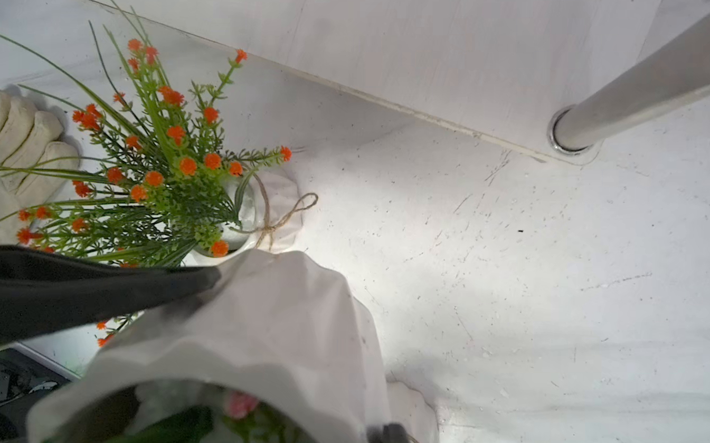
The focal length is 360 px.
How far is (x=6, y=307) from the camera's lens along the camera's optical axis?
7.9 centimetres

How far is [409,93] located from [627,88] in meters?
0.138

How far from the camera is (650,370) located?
0.290 m

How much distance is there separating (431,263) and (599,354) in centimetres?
16.0

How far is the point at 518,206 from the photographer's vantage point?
31.2 centimetres

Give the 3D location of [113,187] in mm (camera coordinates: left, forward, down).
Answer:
(157, 236, -20)

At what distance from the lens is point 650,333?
0.290m

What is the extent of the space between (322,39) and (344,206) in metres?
0.134

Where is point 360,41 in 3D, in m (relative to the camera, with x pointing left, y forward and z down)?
(-0.005, 0.274, -0.124)

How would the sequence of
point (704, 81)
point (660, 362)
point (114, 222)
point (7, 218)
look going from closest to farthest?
point (704, 81) < point (114, 222) < point (660, 362) < point (7, 218)

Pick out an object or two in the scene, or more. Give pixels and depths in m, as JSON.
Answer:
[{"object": "cream work glove", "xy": [3, 157], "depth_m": 0.410}]

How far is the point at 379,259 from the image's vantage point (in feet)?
1.108

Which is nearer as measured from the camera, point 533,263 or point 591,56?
point 591,56

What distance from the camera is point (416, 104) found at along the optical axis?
26.6 centimetres

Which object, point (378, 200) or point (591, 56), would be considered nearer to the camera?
point (591, 56)

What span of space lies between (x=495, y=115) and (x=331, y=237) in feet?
0.575

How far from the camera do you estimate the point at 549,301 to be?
306 millimetres

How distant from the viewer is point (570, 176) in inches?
11.91
